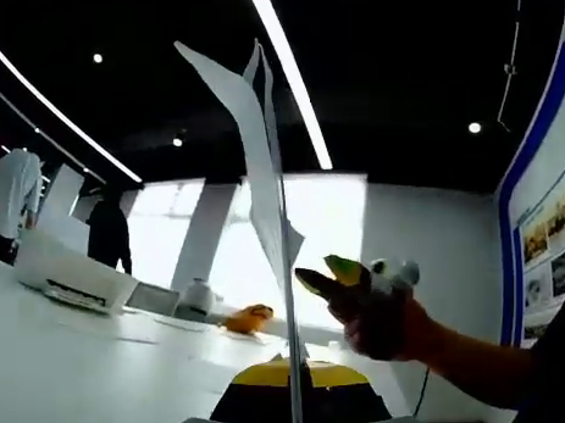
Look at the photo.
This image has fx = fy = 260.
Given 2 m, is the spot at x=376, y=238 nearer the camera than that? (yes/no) no
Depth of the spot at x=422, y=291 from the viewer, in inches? 82.6 in
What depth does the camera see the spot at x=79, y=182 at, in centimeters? 433.2 cm
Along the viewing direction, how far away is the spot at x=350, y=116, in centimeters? 254.4 cm
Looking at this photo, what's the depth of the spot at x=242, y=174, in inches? 144.2 in
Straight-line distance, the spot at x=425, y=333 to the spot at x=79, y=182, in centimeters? 622.4 cm
